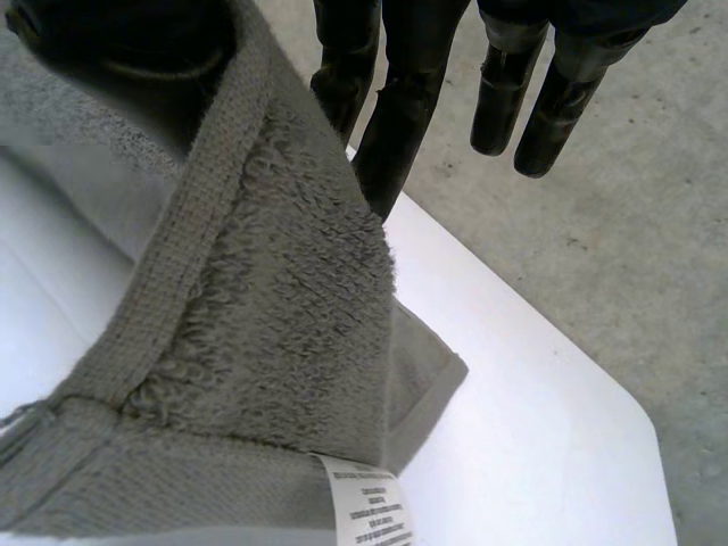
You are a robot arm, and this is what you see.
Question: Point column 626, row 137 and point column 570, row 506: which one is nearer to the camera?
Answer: Point column 570, row 506.

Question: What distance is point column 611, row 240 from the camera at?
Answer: Approximately 59.0 cm.

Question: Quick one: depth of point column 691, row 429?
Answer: Approximately 59.8 cm.

